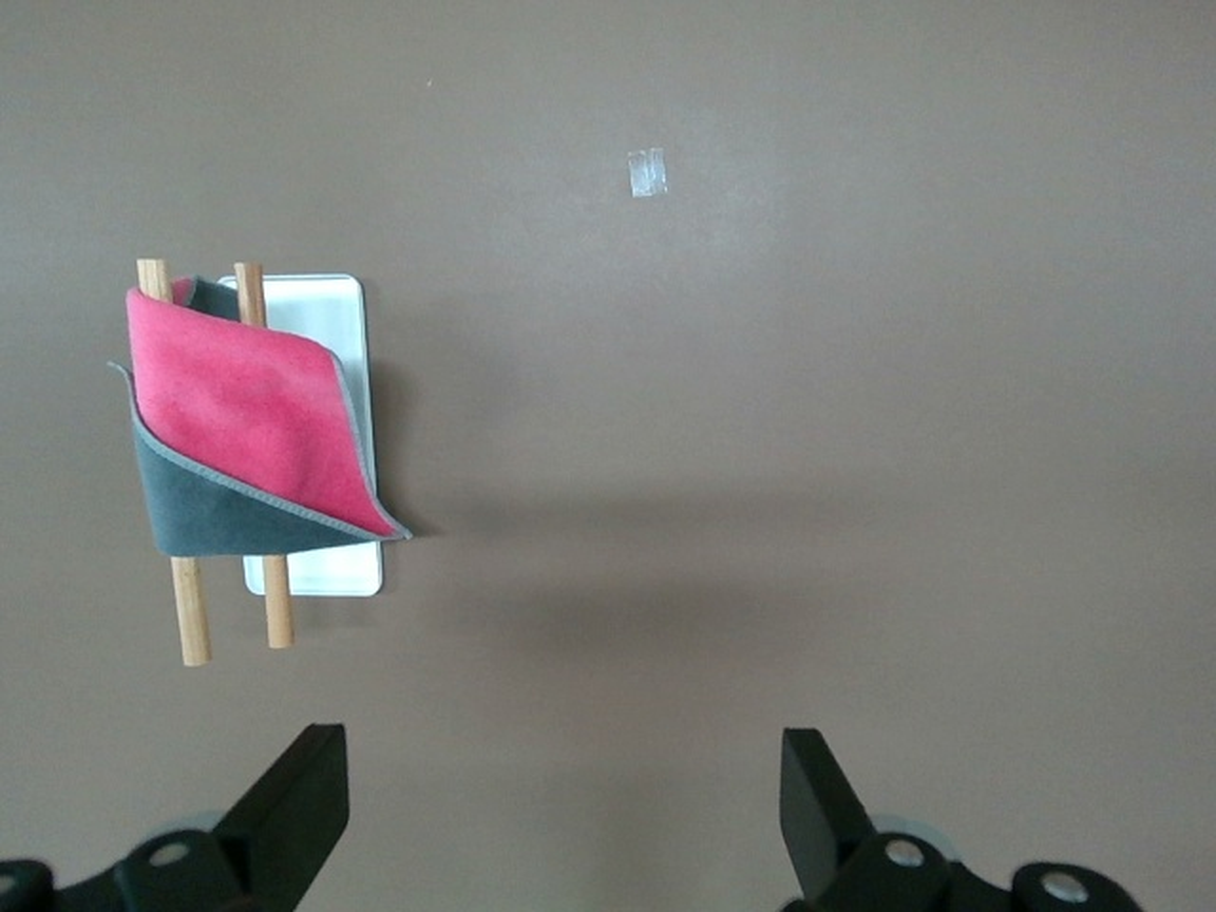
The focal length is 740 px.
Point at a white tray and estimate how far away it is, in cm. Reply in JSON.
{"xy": [318, 308], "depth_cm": 53.0}
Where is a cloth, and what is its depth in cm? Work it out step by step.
Position in the image: (251, 455)
Edges: (236, 296), (283, 552)
Span in the image = sqrt((283 - 236)^2 + (552 - 296)^2) = 260 px
Real span: about 16.6 cm
Depth = focal length * real span / span in the image = 740 * 16.6 / 260 = 47.2 cm
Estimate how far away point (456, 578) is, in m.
0.567
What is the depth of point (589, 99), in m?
0.500
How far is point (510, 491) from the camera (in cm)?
55.3
